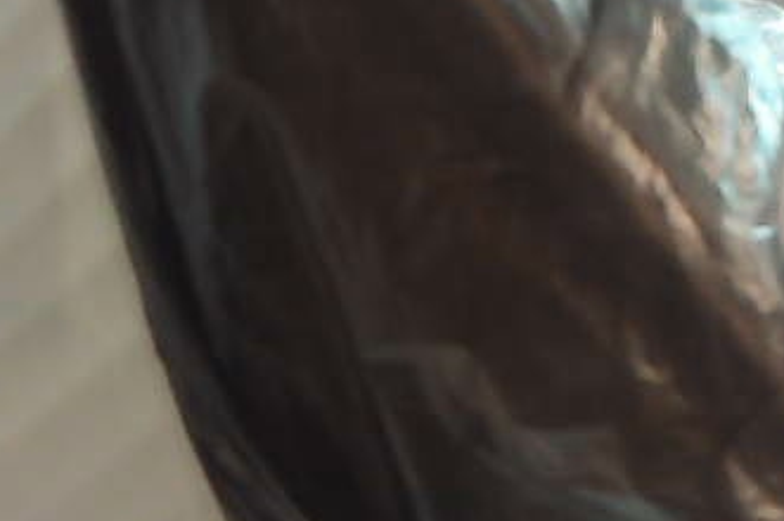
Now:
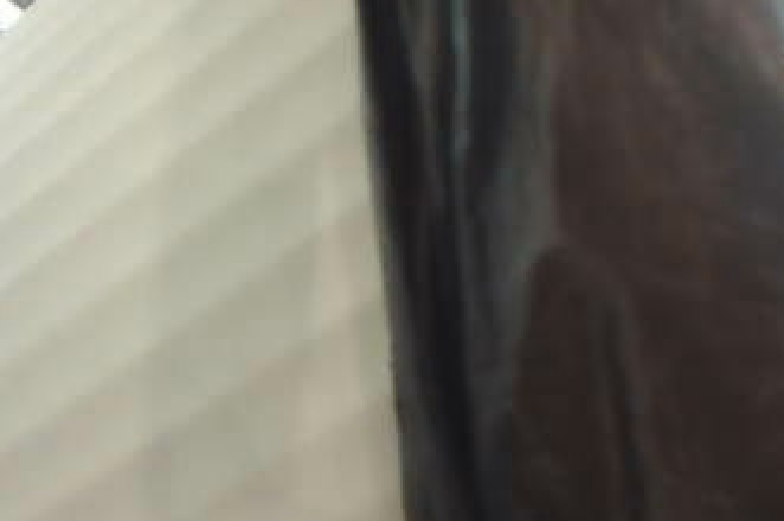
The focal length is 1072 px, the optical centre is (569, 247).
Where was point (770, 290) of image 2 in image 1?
[408, 97]
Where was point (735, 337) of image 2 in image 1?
[384, 145]
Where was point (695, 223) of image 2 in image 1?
[333, 42]
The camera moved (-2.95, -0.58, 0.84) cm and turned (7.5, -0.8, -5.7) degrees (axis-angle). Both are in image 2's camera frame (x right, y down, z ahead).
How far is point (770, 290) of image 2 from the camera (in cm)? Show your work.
Match in image 1: (408, 97)
Lens distortion: small
With the camera's turn undone = (408, 97) rotated by (-7.5, 0.8, 5.7) degrees = (433, 224)
Parallax in x = 433 − 770 = -337 px
Pixels from centre = 433 − 569 = -136 px
Depth = (focal length × move right − pixels from centre × move ahead) ÷ parallax = (1072 × (-2.95) − (-136) × 0.84) ÷ (-337) = (-3162.4 − (-114.24)) ÷ (-337) = -3048.16 ÷ (-337) = 9.0 cm
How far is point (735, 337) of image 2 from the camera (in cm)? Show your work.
Match in image 1: (384, 145)
Lens distortion: small
With the camera's turn undone = (384, 145) rotated by (-7.5, 0.8, 5.7) degrees = (404, 268)
Parallax in x = 404 − 735 = -331 px
Pixels from centre = 404 − 569 = -165 px
Depth = (focal length × move right − pixels from centre × move ahead) ÷ parallax = (1072 × (-2.95) − (-165) × 0.84) ÷ (-331) = (-3162.4 − (-138.6)) ÷ (-331) = -3023.8 ÷ (-331) = 9.1 cm
